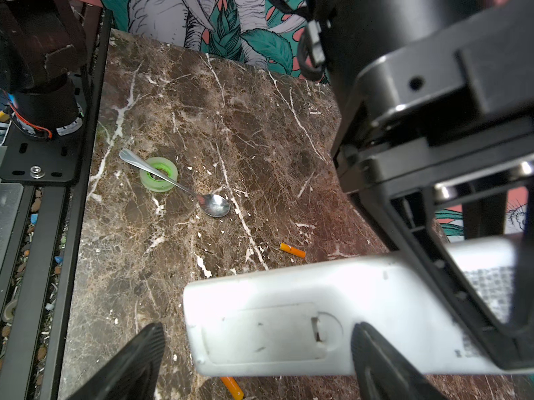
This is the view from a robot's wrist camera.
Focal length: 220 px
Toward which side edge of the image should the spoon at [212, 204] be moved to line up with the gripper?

Right

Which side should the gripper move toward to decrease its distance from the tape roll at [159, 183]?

Left

